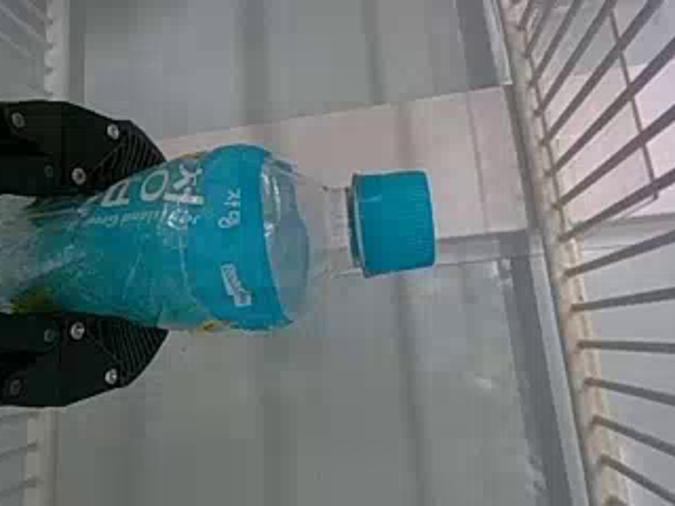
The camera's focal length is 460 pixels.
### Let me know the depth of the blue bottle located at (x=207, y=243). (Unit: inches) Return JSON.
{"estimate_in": 4.6}

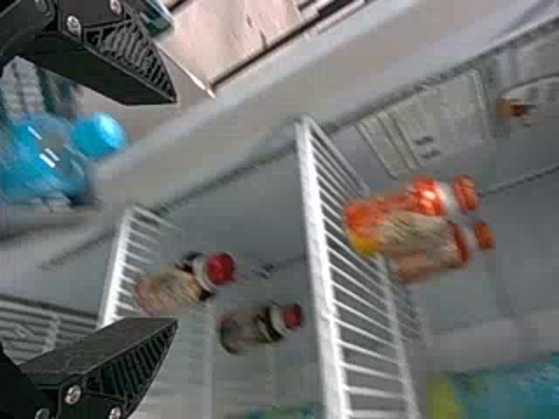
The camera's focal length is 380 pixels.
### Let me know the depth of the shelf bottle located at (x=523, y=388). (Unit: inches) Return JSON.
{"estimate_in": 14.5}

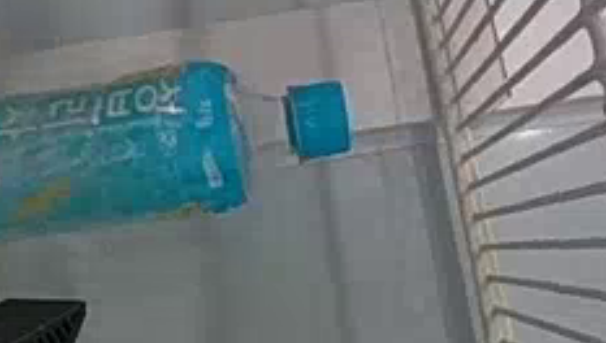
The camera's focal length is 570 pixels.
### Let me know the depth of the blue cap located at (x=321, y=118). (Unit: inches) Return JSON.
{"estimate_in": 9.0}

